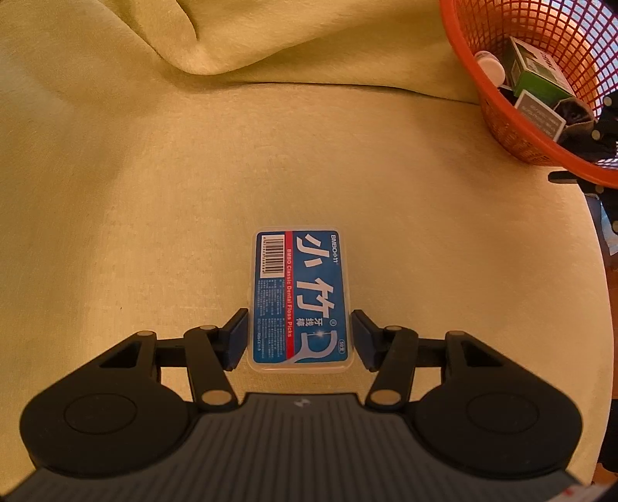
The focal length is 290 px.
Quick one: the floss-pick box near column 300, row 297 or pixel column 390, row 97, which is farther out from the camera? Pixel column 390, row 97.
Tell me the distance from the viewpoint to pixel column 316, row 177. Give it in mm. 228mm.
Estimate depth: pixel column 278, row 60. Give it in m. 0.255m.
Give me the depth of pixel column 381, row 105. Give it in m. 0.267m.
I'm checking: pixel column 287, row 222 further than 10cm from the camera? Yes.
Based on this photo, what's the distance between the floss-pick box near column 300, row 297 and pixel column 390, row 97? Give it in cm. 25.9cm.
